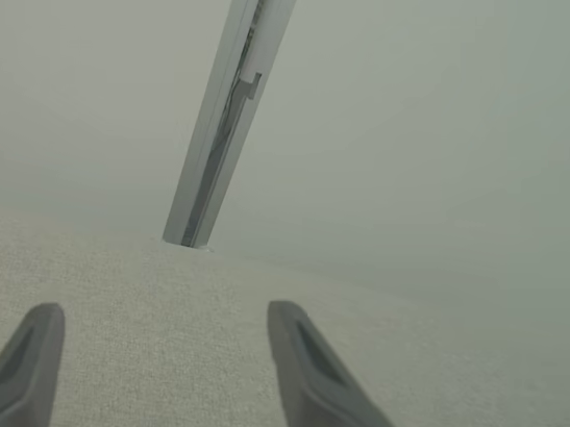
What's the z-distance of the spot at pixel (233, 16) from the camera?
25.7 in.

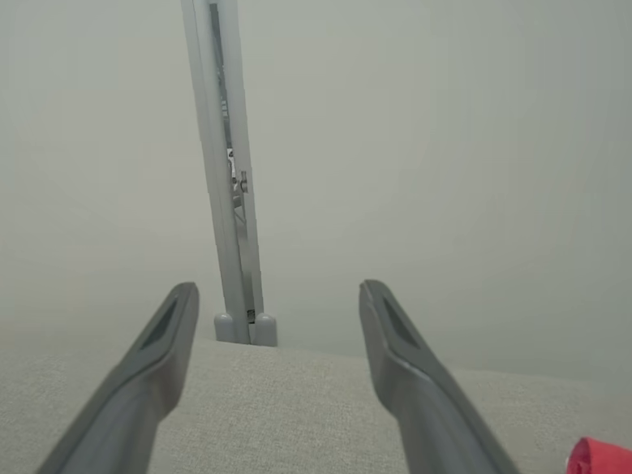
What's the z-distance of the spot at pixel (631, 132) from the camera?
20.3 in.

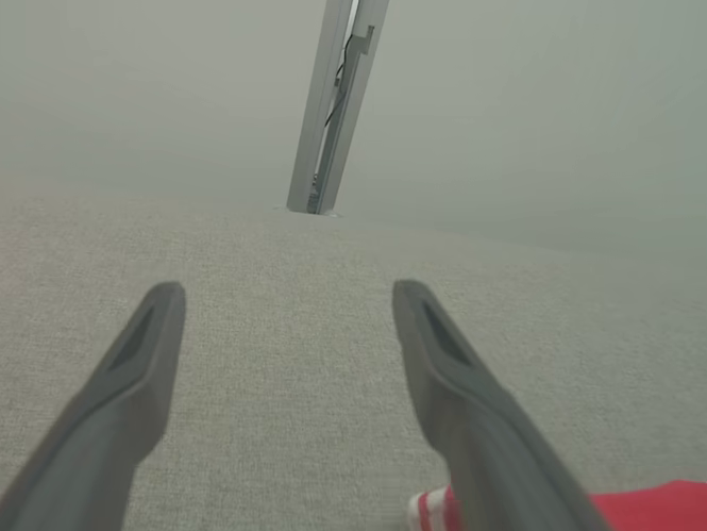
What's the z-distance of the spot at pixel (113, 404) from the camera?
2.8 in.

